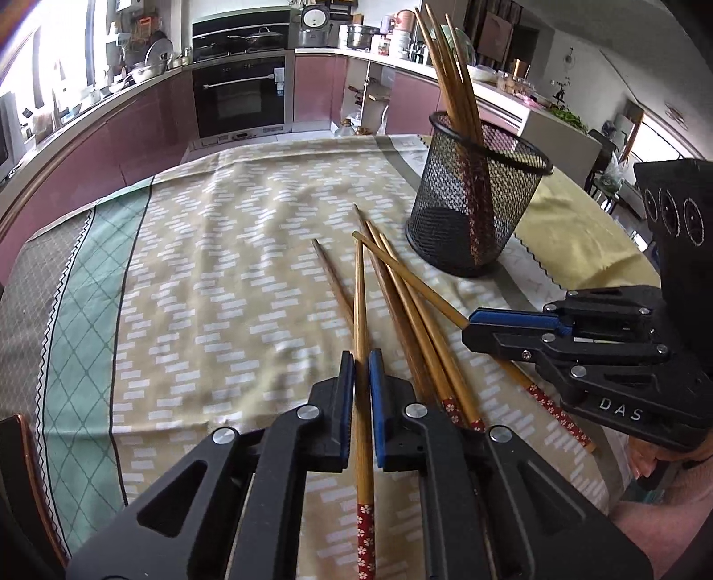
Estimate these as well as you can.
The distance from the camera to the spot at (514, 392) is 13.9 cm.
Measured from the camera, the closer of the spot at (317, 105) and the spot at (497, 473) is the spot at (497, 473).
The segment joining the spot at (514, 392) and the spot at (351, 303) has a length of 11.6 cm.
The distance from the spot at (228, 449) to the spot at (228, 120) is 246.8 cm.
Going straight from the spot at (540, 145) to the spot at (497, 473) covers 91.1 cm.
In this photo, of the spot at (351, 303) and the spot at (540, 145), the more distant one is the spot at (540, 145).
